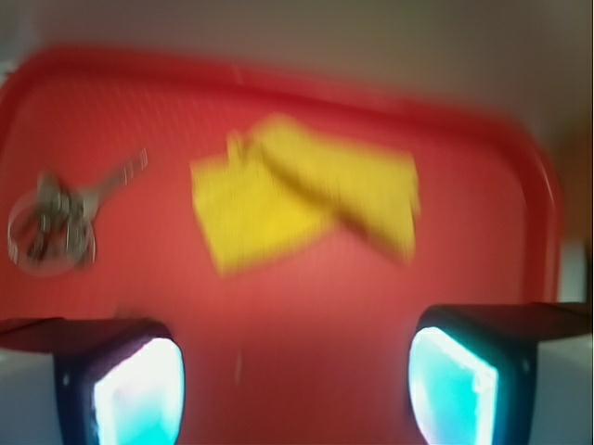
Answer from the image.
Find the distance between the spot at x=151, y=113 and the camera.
21.4cm
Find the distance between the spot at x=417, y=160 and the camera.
21.3cm
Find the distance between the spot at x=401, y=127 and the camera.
21.5cm
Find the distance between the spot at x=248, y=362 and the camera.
19.0cm
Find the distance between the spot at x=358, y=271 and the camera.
20.1cm
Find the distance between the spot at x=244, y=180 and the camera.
20.4cm
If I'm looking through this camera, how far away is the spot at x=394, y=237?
20.1cm
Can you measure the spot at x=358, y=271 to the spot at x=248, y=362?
9.1cm
